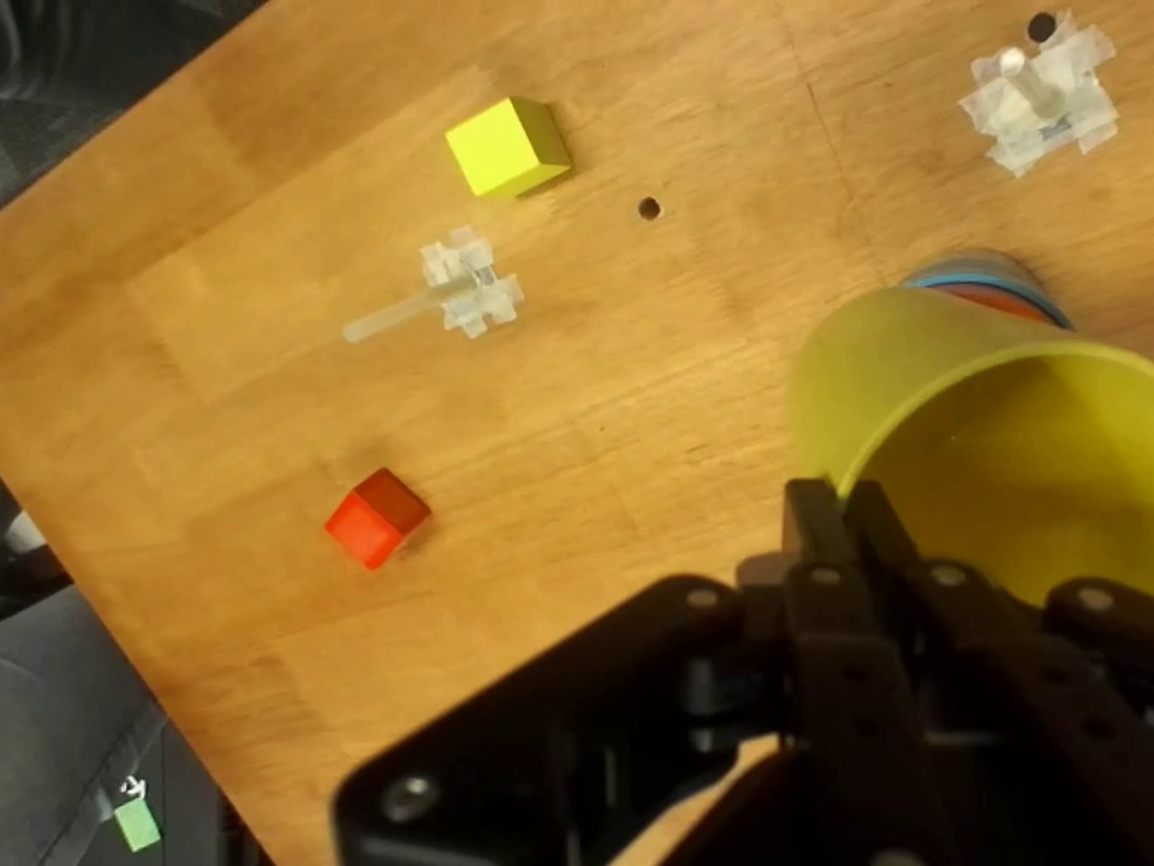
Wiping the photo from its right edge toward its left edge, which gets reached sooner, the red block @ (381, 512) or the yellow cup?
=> The yellow cup
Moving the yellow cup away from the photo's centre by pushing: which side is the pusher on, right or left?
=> Left
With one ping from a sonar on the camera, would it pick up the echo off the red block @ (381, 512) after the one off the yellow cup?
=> Yes
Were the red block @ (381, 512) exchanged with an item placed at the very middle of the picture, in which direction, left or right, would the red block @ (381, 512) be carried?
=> Right
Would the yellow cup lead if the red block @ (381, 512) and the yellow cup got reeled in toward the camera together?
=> Yes
